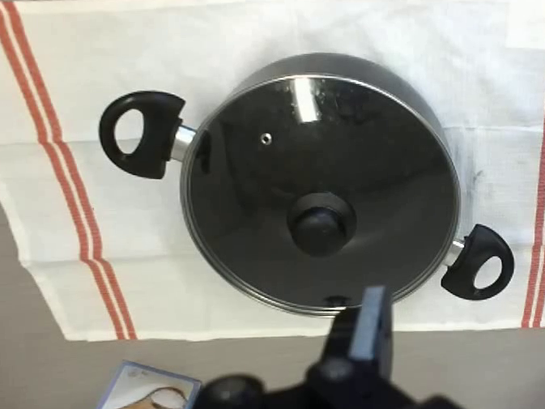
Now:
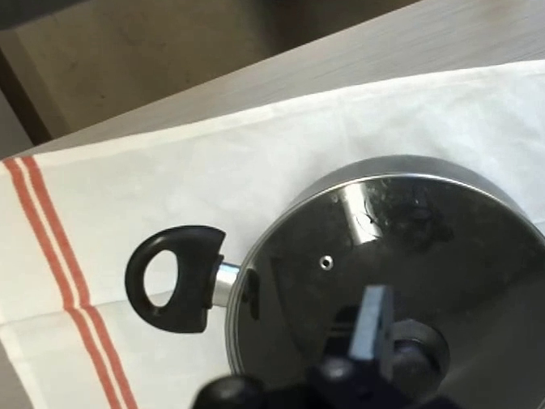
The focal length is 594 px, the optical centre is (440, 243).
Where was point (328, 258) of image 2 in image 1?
[268, 136]
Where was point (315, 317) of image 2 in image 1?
[255, 181]
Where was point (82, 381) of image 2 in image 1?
[52, 204]
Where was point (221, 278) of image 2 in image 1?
[179, 137]
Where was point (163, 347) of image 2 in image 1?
[124, 185]
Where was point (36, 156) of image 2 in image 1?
[17, 3]
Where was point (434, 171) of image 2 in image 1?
[363, 77]
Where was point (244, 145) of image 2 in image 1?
[206, 22]
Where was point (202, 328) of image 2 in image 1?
[160, 175]
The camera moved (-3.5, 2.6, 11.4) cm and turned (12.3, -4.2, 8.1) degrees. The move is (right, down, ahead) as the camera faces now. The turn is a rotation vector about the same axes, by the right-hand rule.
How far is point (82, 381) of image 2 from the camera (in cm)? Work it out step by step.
Match in image 1: (52, 204)
Lens distortion: small
Corrected for the turn = (52, 204) rotated by (-12.3, 4.2, -8.1) degrees = (112, 382)
Parallax in x = 112 - 82 = 30 px
Pixels from centre = 112 - 440 = -328 px
Depth = (focal length × move right - pixels from centre × move ahead) / parallax = (594 × (-3.5) - (-328) × 11.4) / 30 = (-2079 - (-3739.2)) / 30 = 1660.2 / 30 = 55.3 cm
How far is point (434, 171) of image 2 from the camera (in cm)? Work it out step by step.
Match in image 1: (363, 77)
Lens distortion: small
Corrected for the turn = (363, 77) rotated by (-12.3, 4.2, -8.1) degrees = (396, 218)
Parallax in y = 218 - 171 = 47 px
Pixels from centre = 218 - 243 = -25 px
Depth = (focal length × move down - pixels from centre × move ahead) / parallax = (594 × 2.6 - (-25) × 11.4) / 47 = (1544.4 - (-285)) / 47 = 1829.4 / 47 = 38.9 cm
